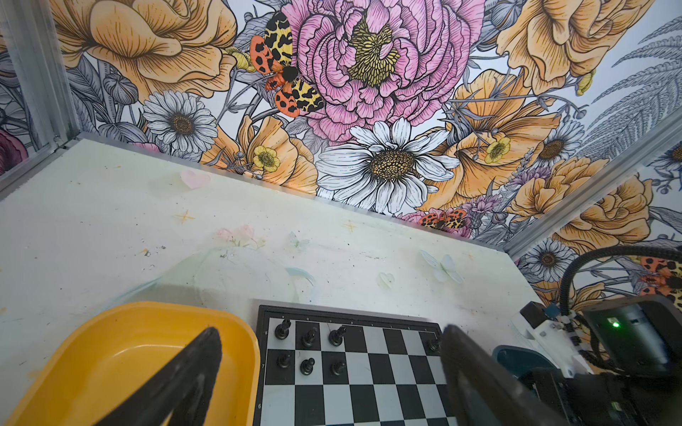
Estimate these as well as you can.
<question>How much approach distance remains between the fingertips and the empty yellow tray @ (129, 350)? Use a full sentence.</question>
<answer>The forward distance from the fingertips along the gripper's axis to the empty yellow tray @ (129, 350) is 0.103 metres.</answer>
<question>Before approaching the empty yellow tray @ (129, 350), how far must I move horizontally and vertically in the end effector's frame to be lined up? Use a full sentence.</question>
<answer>It's 0.213 metres left and 0.155 metres down in the gripper's frame.</answer>
